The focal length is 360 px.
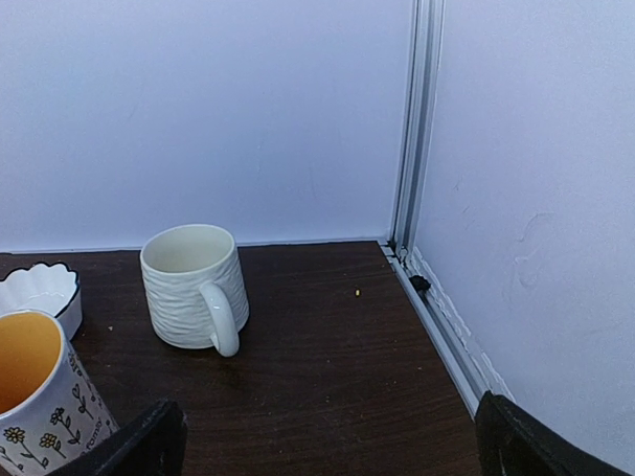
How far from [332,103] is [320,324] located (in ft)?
0.93

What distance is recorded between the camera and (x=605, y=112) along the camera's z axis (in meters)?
0.18

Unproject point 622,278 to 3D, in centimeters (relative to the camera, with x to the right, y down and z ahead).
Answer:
(20.3, 2.8, 17.4)

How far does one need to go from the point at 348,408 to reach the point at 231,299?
0.452ft

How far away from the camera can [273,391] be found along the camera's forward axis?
0.905 feet

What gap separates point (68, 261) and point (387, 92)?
0.51m

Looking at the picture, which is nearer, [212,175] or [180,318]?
[180,318]

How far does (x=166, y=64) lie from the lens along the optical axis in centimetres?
38.9

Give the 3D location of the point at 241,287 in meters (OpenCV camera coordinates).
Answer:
(-0.072, 0.046, 0.327)

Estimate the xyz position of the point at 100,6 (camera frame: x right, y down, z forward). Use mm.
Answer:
(-285, -299, 334)

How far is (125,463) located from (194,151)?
1.427 ft

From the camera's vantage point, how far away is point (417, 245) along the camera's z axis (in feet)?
1.69

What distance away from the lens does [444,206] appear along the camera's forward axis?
0.43 m

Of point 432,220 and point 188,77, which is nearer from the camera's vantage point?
point 188,77

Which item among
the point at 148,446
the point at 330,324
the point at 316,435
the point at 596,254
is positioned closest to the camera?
the point at 148,446

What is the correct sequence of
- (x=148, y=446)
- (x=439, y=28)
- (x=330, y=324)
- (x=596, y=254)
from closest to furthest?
(x=148, y=446)
(x=596, y=254)
(x=330, y=324)
(x=439, y=28)

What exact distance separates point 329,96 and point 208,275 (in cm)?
28.8

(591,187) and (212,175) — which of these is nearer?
(591,187)

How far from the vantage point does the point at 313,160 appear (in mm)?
478

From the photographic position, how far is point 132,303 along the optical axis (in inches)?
14.20

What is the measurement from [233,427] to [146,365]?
0.11m

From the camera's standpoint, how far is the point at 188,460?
211 mm

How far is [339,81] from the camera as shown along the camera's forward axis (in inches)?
17.08
